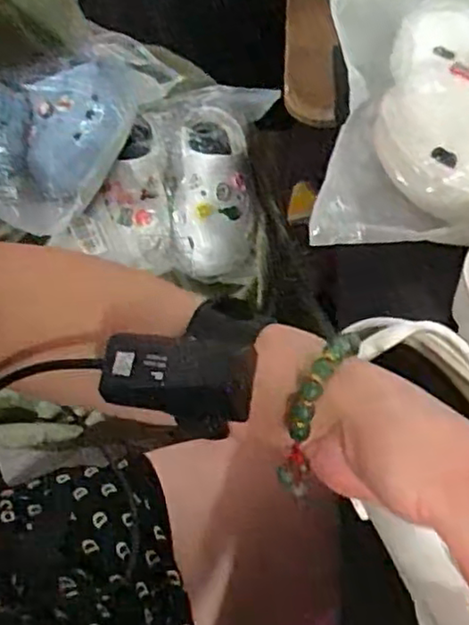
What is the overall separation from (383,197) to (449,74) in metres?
0.100

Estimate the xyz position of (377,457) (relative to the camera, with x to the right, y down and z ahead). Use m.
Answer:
(0.061, 0.062, 0.288)

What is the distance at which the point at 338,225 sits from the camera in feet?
1.560

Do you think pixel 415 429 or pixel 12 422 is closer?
pixel 415 429

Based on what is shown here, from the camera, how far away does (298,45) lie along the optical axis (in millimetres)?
752

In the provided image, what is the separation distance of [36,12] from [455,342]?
778 millimetres

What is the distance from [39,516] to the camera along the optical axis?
0.531 meters

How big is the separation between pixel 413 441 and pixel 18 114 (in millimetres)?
694

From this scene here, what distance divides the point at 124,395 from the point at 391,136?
0.956 ft

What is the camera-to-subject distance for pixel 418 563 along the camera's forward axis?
0.326m

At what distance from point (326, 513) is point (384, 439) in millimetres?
312

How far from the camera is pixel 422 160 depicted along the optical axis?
46.4cm

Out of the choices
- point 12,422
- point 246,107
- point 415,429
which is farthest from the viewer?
point 246,107

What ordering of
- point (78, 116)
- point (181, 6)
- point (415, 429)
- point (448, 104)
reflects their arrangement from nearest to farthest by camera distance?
point (415, 429) < point (448, 104) < point (78, 116) < point (181, 6)

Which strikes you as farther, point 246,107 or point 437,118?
point 246,107

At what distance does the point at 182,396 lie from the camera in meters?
0.292

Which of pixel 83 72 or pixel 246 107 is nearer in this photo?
pixel 83 72

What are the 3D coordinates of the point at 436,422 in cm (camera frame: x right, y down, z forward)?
(8.8, 4.7, 29.4)

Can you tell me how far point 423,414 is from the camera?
0.969ft

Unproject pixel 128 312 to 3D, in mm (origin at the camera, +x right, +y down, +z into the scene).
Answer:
(-56, 0, 348)

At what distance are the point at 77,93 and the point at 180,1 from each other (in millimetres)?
575

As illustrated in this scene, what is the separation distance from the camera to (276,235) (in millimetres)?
878

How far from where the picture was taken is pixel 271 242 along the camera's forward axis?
879 mm
